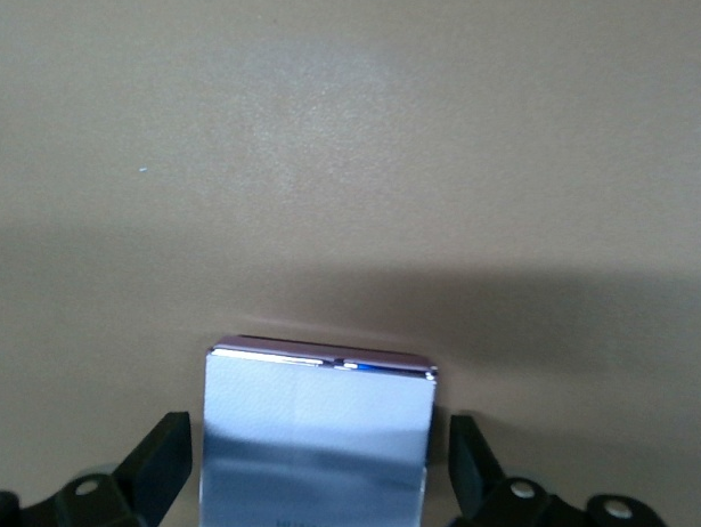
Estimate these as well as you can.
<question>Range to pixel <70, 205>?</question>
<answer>16.1 centimeters</answer>
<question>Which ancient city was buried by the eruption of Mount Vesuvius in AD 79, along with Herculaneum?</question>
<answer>Pompeii</answer>
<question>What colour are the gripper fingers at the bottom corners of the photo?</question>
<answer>Black</answer>
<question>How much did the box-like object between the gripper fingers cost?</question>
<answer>The photo can't tell us its price.</answer>
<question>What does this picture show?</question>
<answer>A pale blue, box-like object with a shiny top edge sits between two black gripper fingers against a plain beige-grey surface.</answer>
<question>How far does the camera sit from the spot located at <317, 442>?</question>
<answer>13.8 centimeters</answer>
